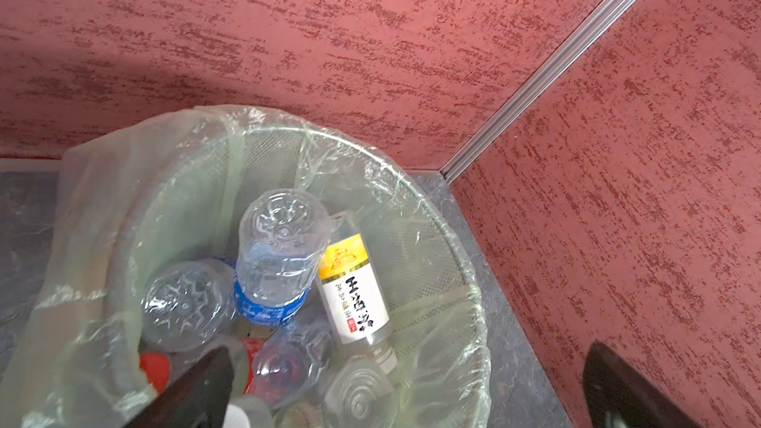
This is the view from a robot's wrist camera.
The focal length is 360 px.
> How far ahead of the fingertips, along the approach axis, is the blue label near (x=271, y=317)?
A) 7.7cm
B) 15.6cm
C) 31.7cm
B
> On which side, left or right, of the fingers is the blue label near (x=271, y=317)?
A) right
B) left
B
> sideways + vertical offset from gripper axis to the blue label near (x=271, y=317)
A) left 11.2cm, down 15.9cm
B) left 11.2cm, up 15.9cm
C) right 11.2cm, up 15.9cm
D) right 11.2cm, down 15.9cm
A
